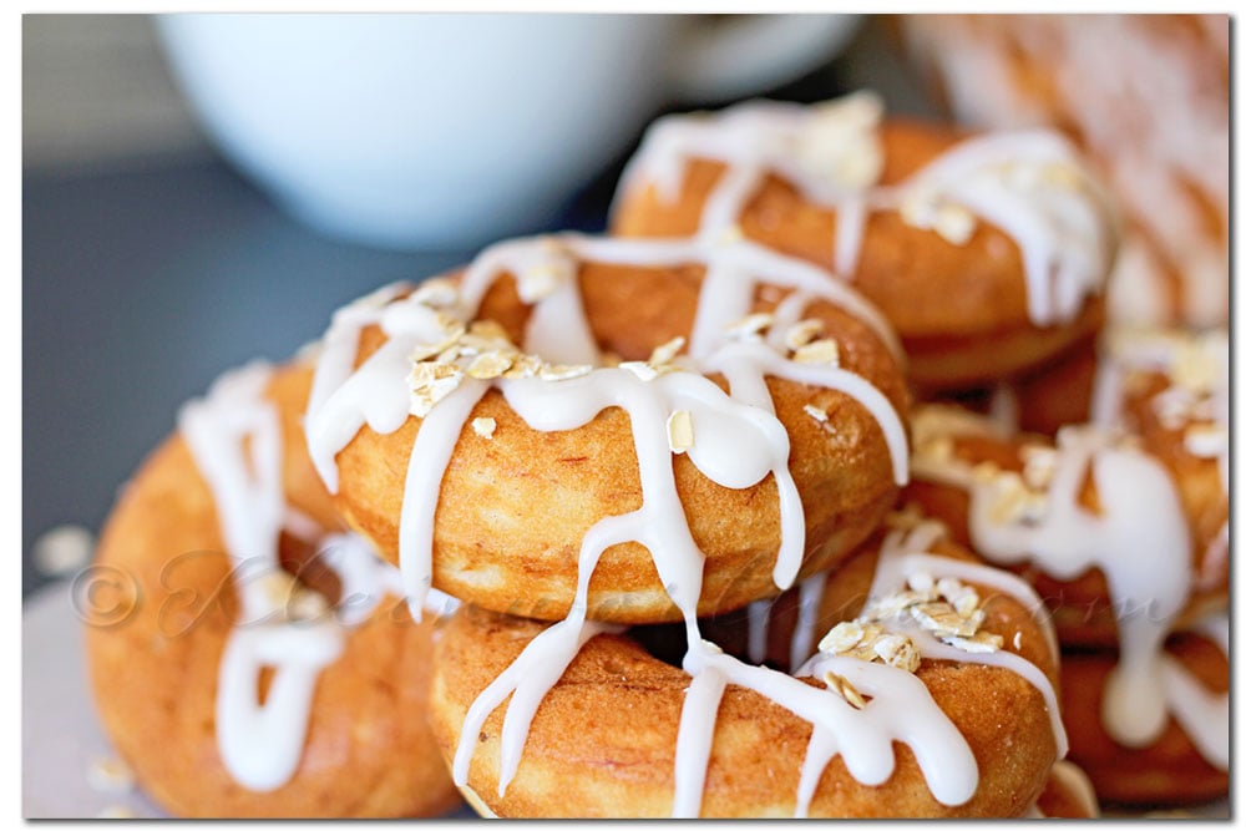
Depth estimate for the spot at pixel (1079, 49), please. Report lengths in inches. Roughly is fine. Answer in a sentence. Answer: By my estimate, the spot at pixel (1079, 49) is 15in from the camera.
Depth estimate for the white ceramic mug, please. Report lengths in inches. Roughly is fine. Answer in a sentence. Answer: By my estimate, the white ceramic mug is 14in from the camera.
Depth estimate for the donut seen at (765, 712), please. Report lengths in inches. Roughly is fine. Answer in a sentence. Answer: By my estimate, the donut seen at (765, 712) is 9in from the camera.
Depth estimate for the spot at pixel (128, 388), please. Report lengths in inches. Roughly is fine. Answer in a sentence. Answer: By my estimate, the spot at pixel (128, 388) is 14in from the camera.
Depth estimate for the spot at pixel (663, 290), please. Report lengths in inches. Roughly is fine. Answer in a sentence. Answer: By my estimate, the spot at pixel (663, 290) is 10in from the camera.
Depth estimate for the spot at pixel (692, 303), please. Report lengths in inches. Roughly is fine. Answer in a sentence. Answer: By my estimate, the spot at pixel (692, 303) is 10in from the camera.
